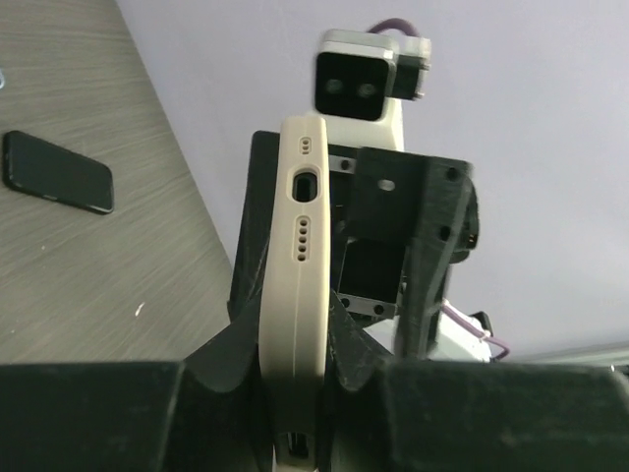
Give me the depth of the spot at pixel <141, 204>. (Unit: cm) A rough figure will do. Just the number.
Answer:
68
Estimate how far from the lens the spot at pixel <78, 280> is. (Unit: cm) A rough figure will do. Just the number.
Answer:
53
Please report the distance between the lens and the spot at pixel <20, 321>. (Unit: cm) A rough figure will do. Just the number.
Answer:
45
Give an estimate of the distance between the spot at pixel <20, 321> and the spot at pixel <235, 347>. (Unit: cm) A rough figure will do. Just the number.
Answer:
48
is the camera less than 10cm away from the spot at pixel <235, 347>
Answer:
Yes.
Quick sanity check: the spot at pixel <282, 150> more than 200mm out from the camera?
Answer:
No.
